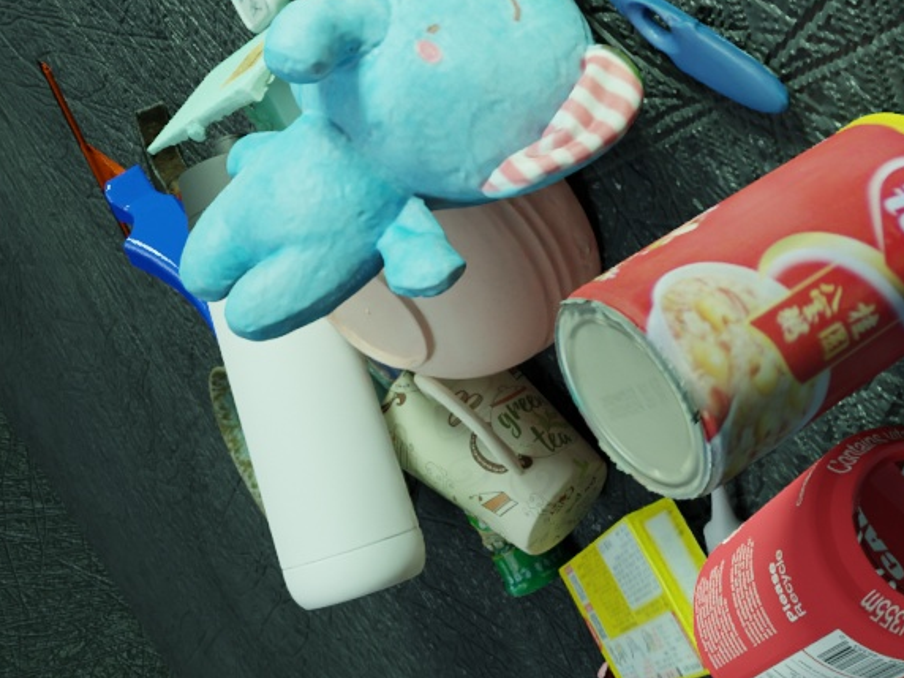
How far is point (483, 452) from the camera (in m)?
0.67
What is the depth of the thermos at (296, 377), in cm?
72.2
